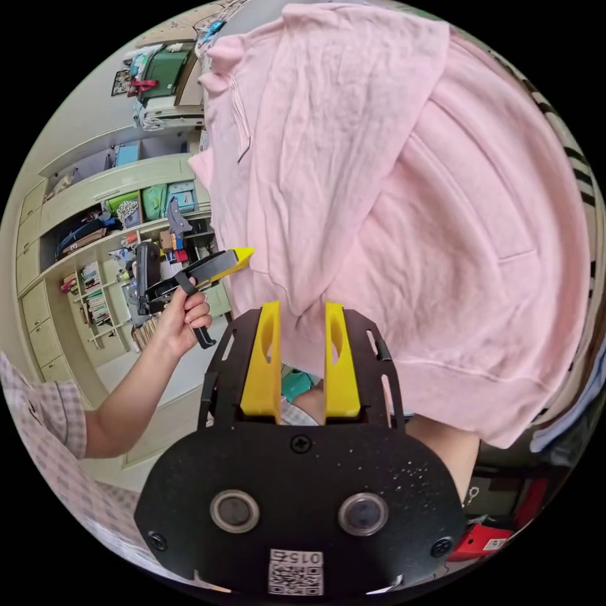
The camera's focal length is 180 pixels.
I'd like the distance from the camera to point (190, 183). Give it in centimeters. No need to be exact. 139 cm
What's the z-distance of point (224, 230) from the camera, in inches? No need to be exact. 11 in
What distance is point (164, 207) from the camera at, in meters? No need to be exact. 1.28 m
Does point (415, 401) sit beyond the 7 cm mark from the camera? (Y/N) Y
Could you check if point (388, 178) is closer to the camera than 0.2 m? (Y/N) Y
